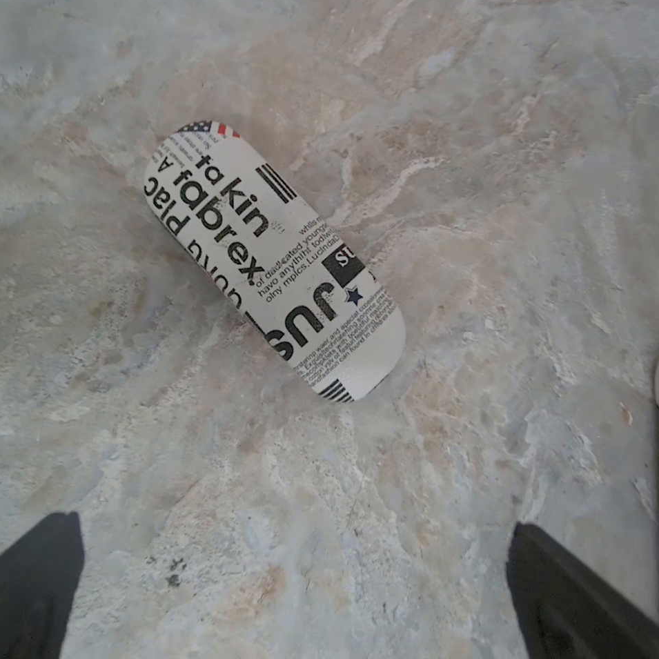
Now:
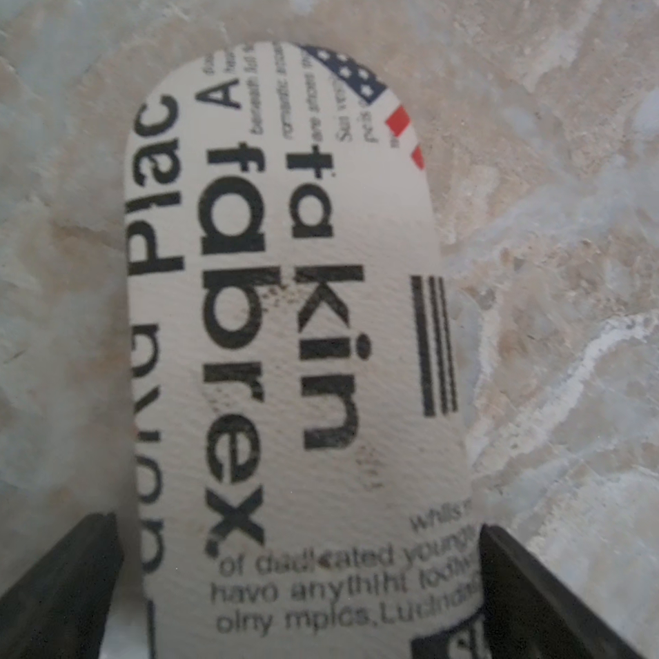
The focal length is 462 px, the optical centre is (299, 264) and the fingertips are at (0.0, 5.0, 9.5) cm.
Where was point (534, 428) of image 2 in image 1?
[374, 206]
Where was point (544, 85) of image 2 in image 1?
[366, 63]
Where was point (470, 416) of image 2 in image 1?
[338, 201]
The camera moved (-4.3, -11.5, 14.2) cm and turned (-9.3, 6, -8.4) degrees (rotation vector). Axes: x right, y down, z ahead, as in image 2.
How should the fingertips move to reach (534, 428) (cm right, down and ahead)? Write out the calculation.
In image 1: (374, 206)
Lens distortion: small
Corrected for the turn = (374, 206) rotated by (9.3, -6, 8.4) degrees = (340, 137)
Parallax in y = 137 - 428 = -291 px
Pixels from centre = 137 - 264 = -127 px
Depth = (focal length × move down - pixels from centre × move ahead) / parallax = (462 × (-11.5) - (-127) × 14.2) / (-291) = (-5313 - (-1803.4)) / (-291) = -3509.6 / (-291) = 12.1 cm
Right of the camera ≈ 6.2 cm
Down from the camera ≈ 4.0 cm
Offset = (right, down, depth) - fingertips = (6.2, 4.0, 12.1) - (0.0, 5.0, 9.5) = (6.2, -1.0, 2.6) cm
Would the fingertips close on that exact spot? no
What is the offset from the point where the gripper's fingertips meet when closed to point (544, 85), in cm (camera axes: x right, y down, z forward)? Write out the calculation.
In image 1: (366, 63)
Lens distortion: small
Corrected for the turn = (366, 63) rotated by (9.3, -6, 8.4) degrees = (357, -20)
Parallax in x = 357 - 544 = -187 px
Pixels from centre = 357 - 299 = 58 px
Depth = (focal length × move right - pixels from centre × move ahead) / parallax = (462 × (-4.3) - 58 × 14.2) / (-187) = (-1986.6 - 823.6) / (-187) = -2810.2 / (-187) = 15.0 cm
Right of the camera ≈ 8.0 cm
Down from the camera ≈ -5.5 cm
Offset = (right, down, depth) - fingertips = (8.0, -5.5, 15.0) - (0.0, 5.0, 9.5) = (8.0, -10.5, 5.5) cm
Would the fingertips close on that exact spot? no
